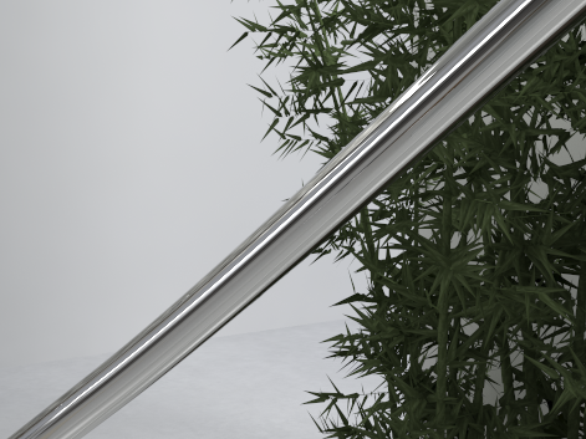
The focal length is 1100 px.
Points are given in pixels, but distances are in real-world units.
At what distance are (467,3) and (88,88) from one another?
18.1 feet

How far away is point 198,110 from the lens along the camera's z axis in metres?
7.86

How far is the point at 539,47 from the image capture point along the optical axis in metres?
0.92

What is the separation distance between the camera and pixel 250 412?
5966 millimetres

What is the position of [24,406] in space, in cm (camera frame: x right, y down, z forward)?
(-149, 104, 629)

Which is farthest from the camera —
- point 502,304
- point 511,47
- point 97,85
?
point 97,85

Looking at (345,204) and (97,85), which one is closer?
(345,204)

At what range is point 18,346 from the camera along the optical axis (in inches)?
288

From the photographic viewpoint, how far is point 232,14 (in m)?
7.94

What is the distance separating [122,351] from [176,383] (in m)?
5.39

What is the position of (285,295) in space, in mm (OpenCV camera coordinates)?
(-53, 567, 8316)

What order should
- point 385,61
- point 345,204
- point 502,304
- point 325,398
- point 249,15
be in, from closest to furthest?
point 345,204 < point 385,61 < point 502,304 < point 325,398 < point 249,15

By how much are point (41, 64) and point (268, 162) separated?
1.81m

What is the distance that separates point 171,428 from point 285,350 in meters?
1.90

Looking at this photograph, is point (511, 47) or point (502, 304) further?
point (502, 304)

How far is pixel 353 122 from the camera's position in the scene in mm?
3776

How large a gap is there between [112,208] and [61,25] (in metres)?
1.27

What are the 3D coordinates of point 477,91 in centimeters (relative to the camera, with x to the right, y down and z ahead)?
(16, -11, 97)

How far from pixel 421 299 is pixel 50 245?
499 centimetres

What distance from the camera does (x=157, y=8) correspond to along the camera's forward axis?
7.65m

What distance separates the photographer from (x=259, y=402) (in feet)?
20.2

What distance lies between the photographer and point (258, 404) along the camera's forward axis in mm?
6112
